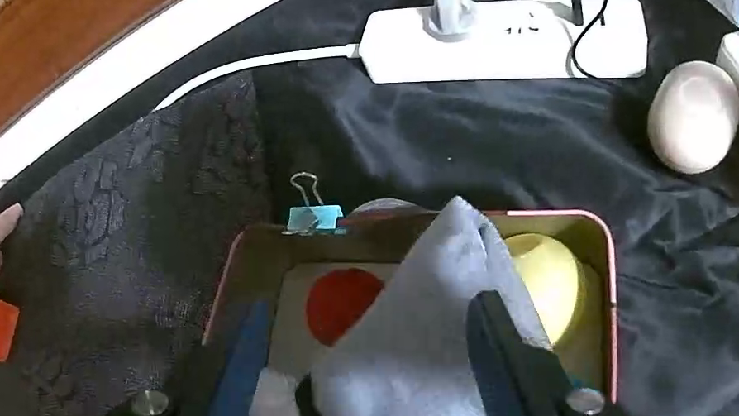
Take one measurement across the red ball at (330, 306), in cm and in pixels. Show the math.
Real size ≈ 4.1 cm
Opposite edges: (309, 328), (366, 270)
Apparent size = sqrt((366 - 309)^2 + (328 - 270)^2) = 81 px
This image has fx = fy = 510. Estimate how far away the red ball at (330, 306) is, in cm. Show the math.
Distance from the camera = focal length * real size / apparent size = 510 * 4.1 / 81 = 25.8 cm
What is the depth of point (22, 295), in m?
0.37
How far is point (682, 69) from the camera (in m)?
0.23
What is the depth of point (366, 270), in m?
0.26
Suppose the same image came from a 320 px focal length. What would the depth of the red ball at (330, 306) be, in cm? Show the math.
Distance from the camera = focal length * real size / apparent size = 320 * 4.1 / 81 = 16.2 cm
